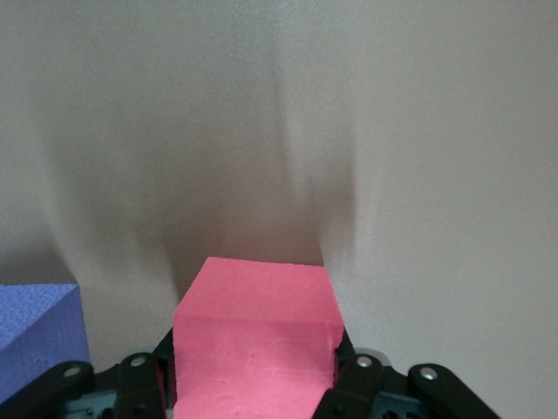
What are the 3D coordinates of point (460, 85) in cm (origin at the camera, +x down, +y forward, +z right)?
(-6.0, 15.9, 8.5)

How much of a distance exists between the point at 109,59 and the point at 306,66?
87 mm

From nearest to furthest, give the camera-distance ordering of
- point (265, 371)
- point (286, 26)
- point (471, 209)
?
point (265, 371)
point (286, 26)
point (471, 209)

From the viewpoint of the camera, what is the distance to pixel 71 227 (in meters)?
0.16

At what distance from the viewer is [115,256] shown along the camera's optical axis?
168mm

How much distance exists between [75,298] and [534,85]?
0.25 metres

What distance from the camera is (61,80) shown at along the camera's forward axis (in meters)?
0.15

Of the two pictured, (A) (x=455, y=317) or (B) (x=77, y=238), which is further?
(A) (x=455, y=317)

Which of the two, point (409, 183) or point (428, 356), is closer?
point (409, 183)

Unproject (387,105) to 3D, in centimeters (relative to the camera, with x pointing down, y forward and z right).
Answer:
(-5.1, 15.9, 5.0)

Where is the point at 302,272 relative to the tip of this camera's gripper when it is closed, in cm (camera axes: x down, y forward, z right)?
(-3.3, 0.1, 2.1)

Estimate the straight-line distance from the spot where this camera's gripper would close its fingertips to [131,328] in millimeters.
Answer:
70

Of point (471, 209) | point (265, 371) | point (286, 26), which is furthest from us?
point (471, 209)

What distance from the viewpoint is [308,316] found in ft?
0.41

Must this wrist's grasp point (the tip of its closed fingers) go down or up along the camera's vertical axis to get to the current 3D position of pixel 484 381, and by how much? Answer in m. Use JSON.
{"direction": "down", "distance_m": 0.037}

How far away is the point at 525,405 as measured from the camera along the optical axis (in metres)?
0.20

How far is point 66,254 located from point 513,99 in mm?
232

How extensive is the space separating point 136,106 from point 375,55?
112 millimetres

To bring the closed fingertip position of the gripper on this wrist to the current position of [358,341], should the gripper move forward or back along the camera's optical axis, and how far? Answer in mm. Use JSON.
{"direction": "forward", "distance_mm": 23}

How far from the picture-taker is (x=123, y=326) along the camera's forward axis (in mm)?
176

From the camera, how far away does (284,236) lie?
0.17m

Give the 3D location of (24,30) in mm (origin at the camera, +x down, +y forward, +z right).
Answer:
(-78, 143, -109)

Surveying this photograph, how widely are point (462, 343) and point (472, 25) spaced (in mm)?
165

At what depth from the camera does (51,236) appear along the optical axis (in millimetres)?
164

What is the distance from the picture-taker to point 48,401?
9.2 cm

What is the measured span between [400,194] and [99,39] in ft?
0.51

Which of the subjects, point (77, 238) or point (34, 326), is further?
point (77, 238)
